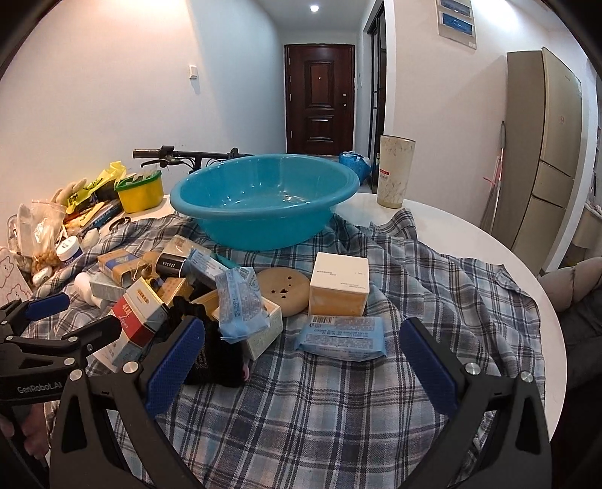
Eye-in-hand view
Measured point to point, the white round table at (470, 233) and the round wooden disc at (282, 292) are 44.7 cm apart.
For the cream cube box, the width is 6.0 cm.
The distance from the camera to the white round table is 42.6 cm.
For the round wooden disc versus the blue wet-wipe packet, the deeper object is the round wooden disc.
